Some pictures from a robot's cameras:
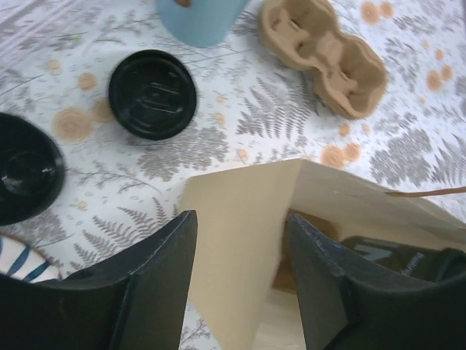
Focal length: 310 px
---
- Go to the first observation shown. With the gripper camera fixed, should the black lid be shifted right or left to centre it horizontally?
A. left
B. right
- B. right
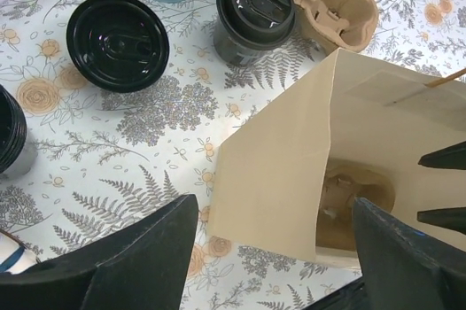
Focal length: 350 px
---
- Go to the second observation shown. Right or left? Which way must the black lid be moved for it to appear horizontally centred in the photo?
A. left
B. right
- B. right
